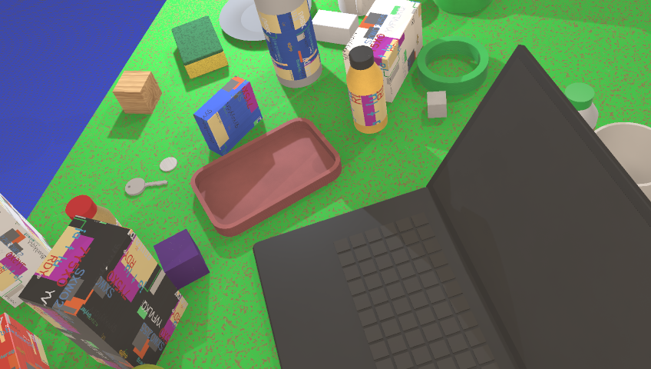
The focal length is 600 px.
What depth does the camera see the block at 137,91 at in cm?
=> 86
What depth does the camera see the sponge at 199,47 at in cm?
=> 92
What depth does the camera see the box at 335,26 at in cm?
=> 90
What depth does the camera see the point at 299,144 at in cm?
=> 81
